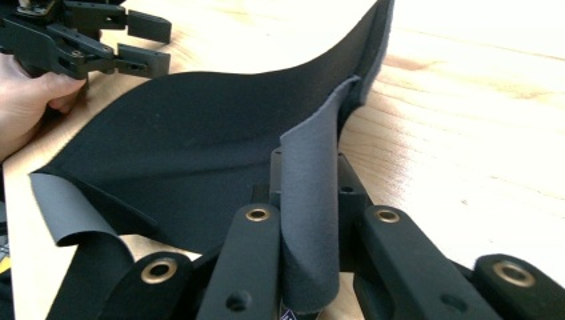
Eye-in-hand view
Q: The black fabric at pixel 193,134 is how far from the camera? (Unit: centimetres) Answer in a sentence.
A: Measured from the camera, the black fabric at pixel 193,134 is 20.1 centimeters away.
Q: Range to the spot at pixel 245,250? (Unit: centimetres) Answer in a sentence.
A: From the viewpoint of this photo, the spot at pixel 245,250 is 6.2 centimeters away.
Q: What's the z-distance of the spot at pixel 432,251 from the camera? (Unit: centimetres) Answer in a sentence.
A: The camera sees the spot at pixel 432,251 at a depth of 6.1 centimeters.
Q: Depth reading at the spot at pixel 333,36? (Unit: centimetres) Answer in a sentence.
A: The camera sees the spot at pixel 333,36 at a depth of 22.0 centimeters.
